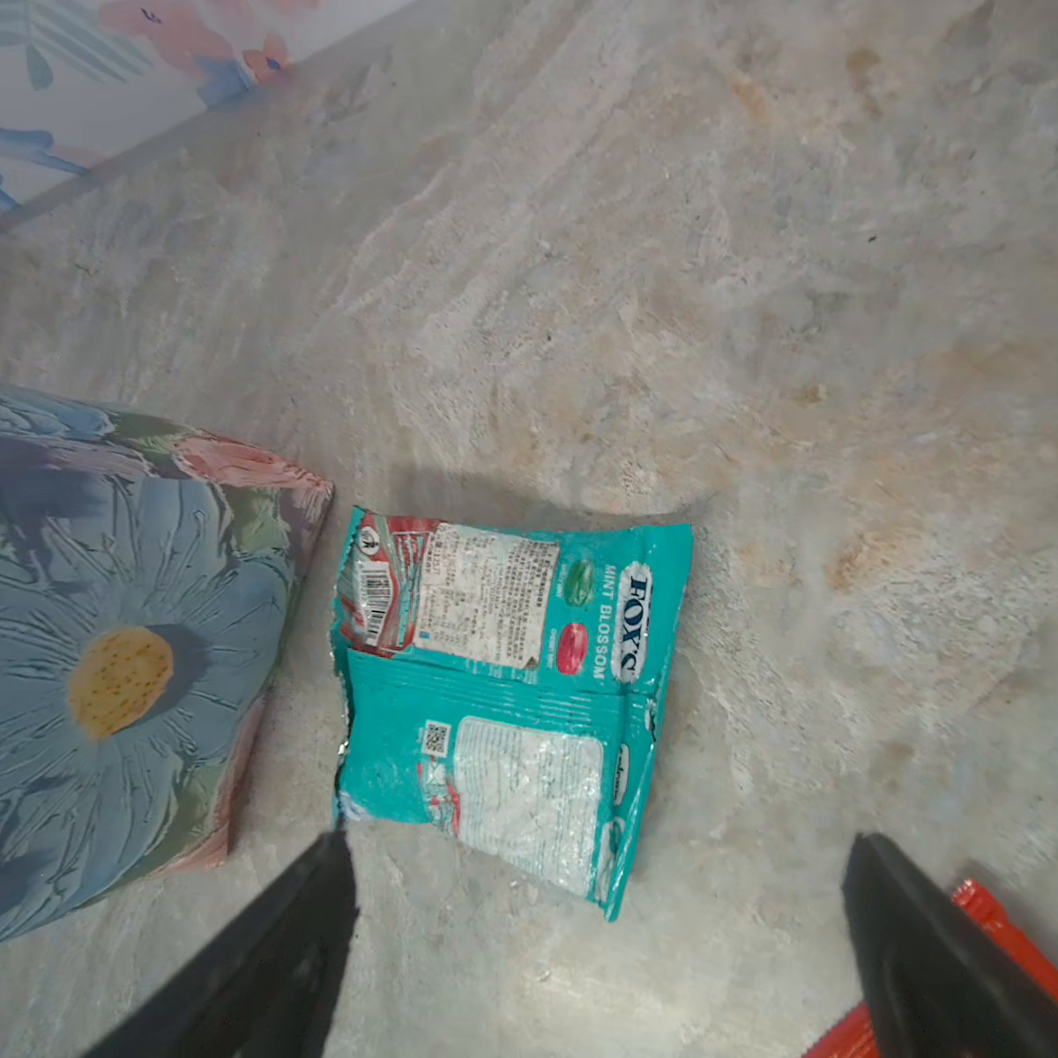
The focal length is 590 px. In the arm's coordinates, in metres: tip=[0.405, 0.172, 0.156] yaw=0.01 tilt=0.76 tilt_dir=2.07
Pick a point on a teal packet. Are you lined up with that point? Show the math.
Teal packet: at (502, 641)
Where the gripper would land if lowered vertically: (750, 742)
Offset right in the picture ~ -0.088 m
Offset up in the picture ~ 0.036 m
Picture right, in the arm's axes = (cos(yaw), sin(yaw)) = (cos(0.01), sin(0.01)) = (1.000, 0.010)
Picture up, in the arm's axes = (-sin(yaw), cos(yaw)) = (-0.010, 1.000)
Move = offset right * picture right + offset up * picture up = -0.088 * (1.000, 0.010) + 0.036 * (-0.010, 1.000) = (-0.088, 0.035) m
New position = tip + move = (0.405, 0.172) + (-0.088, 0.035) = (0.317, 0.207) m
Distance to move = sqrt((-0.088)**2 + 0.035**2) = 0.095 m
Lined up (within 0.02 m)? 0.095 >= 0.02, so no
